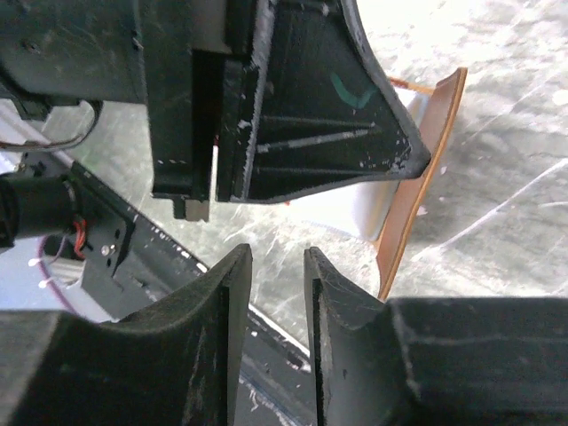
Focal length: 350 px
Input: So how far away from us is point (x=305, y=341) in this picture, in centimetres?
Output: roughly 27.1 cm
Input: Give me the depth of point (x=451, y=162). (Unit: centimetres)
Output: roughly 21.2 cm
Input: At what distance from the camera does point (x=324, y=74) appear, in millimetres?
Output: roughly 102 mm
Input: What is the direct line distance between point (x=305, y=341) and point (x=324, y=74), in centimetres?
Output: roughly 22.0 cm
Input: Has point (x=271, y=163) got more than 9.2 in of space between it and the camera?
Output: no
